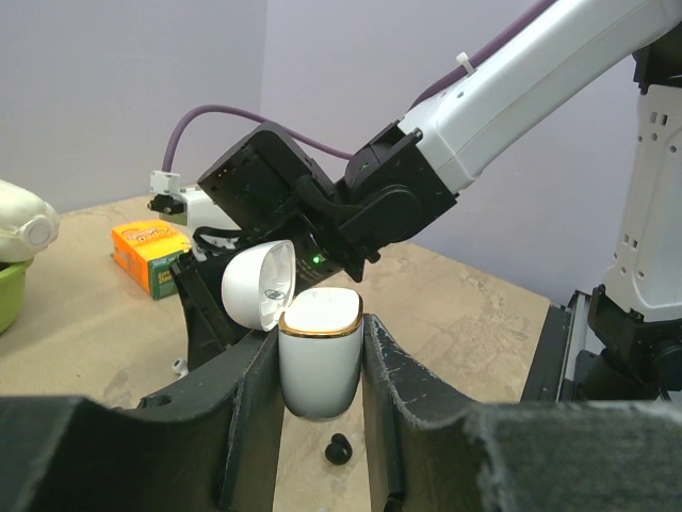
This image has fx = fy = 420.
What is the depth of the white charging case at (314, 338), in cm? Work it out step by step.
True size: about 5.0 cm
Edges: (256, 246), (353, 398)
Size in pixels = sqrt((353 - 256)^2 + (398 - 246)^2) = 180 px
Depth = focal length * true size / size in pixels = 420 * 5.0 / 180 = 11.7 cm
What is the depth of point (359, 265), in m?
0.311
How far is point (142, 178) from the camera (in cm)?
75.1
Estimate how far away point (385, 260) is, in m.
0.700
